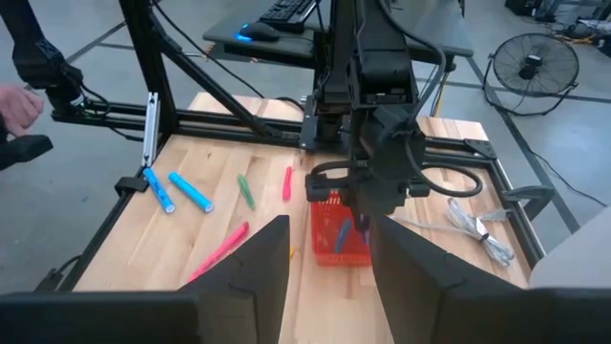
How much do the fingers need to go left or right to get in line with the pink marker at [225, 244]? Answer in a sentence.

To be in line with the pink marker at [225, 244], the fingertips should slide 14.0cm to the left.

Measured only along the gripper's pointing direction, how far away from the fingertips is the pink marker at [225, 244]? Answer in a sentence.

Only counting the approach direction, the pink marker at [225, 244] is forward of the fingertip plane by 34.9cm.

